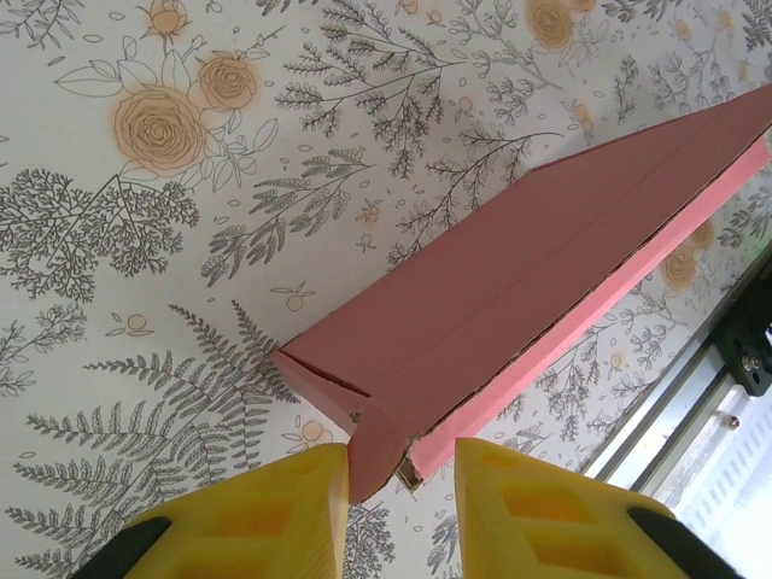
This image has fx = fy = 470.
Tell me how far the end effector's fingertips are from the paper box near (x=419, y=361). (in meters)
=> approx. 0.039 meters
